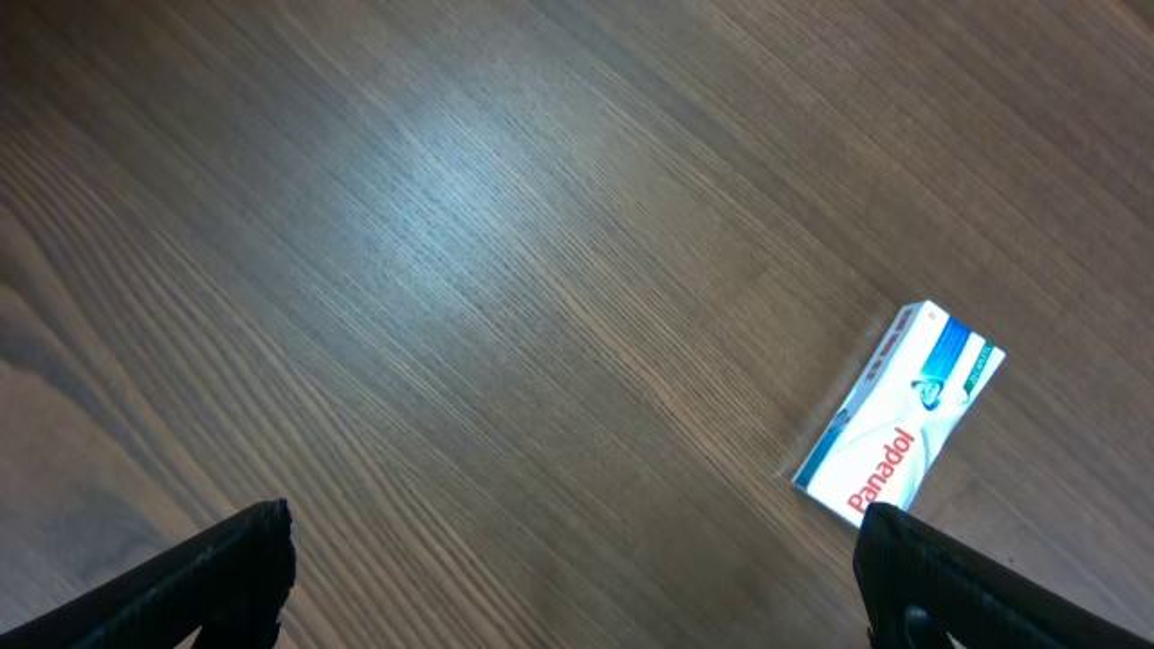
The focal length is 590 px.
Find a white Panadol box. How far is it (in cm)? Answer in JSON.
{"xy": [934, 361], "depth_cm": 30.0}
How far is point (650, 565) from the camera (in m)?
0.308
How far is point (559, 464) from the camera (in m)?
0.312
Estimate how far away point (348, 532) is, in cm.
30.3
